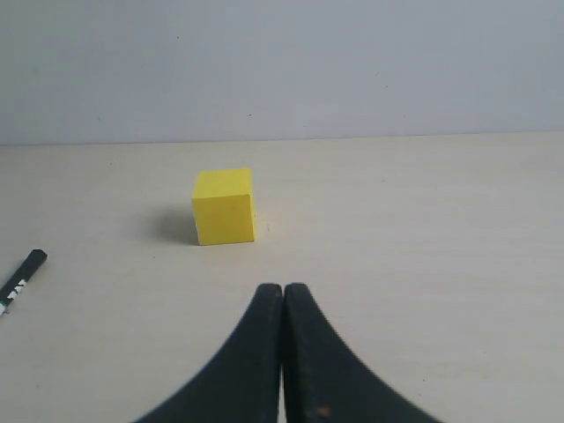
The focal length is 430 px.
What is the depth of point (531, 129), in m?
0.628
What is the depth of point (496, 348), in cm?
31.2
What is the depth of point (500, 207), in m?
0.464
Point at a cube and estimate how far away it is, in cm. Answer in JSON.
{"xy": [222, 197], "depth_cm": 41.6}
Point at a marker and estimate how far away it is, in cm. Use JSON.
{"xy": [36, 259], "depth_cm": 42.5}
